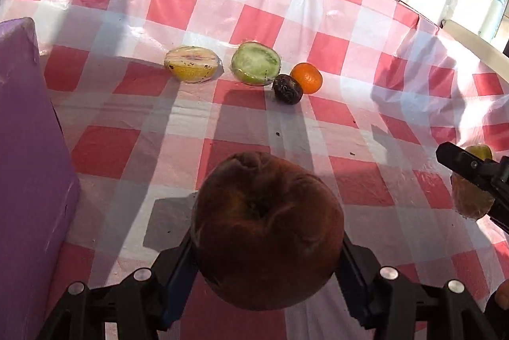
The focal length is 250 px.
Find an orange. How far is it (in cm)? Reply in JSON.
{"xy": [308, 77], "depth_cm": 28.2}
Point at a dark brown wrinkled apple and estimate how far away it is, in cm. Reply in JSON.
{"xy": [266, 224], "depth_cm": 7.8}
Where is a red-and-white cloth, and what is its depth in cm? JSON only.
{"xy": [401, 89], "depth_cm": 33.9}
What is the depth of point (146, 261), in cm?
11.9
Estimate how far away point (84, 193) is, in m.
0.13
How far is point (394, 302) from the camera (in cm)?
5.7
